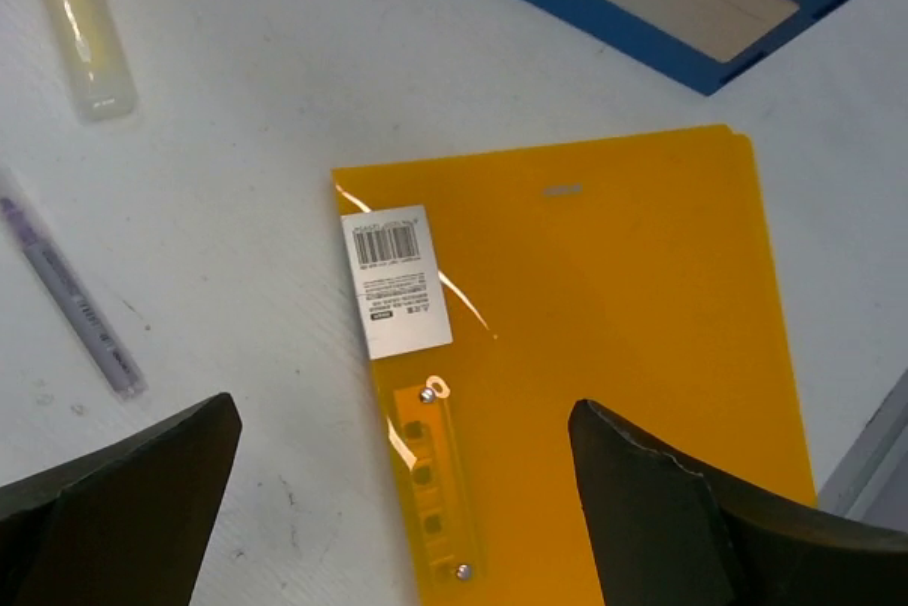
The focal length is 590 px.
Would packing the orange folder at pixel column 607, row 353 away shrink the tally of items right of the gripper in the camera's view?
yes
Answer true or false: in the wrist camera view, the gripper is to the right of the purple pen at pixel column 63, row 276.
true
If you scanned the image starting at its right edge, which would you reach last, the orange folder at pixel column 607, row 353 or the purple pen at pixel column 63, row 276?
the purple pen
